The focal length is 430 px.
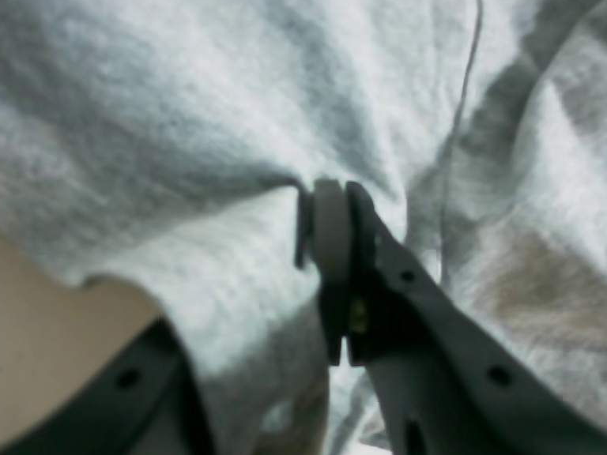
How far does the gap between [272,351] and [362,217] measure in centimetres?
3.8

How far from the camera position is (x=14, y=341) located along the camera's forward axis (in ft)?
0.401

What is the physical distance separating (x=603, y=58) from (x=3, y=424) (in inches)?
9.24

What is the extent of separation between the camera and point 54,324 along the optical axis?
12.4 centimetres

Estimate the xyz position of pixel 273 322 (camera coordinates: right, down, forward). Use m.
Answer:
(-0.006, 0.019, 0.085)

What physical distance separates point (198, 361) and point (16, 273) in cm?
8.1

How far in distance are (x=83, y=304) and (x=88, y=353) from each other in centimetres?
1.4

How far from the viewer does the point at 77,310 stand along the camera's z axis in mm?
125

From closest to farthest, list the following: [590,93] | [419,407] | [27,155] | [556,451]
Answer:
[556,451] < [419,407] < [27,155] < [590,93]

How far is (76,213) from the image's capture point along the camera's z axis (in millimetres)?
117

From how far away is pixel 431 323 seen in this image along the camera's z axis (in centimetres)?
7.2

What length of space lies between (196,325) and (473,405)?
4.5cm

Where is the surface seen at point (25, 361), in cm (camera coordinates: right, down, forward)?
(-7.8, 3.8, 12.2)

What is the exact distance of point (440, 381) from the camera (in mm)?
67

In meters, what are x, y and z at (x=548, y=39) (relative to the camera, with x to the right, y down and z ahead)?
(0.095, -0.073, 0.163)

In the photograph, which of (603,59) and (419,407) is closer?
(419,407)

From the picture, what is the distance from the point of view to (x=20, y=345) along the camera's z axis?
0.122 m

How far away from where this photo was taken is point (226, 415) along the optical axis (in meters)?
0.077

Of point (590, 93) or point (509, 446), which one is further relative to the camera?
point (590, 93)

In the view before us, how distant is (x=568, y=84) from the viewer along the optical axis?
0.520 ft

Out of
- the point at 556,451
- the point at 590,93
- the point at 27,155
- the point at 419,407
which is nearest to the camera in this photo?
the point at 556,451

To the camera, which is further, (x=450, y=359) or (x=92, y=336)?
(x=92, y=336)
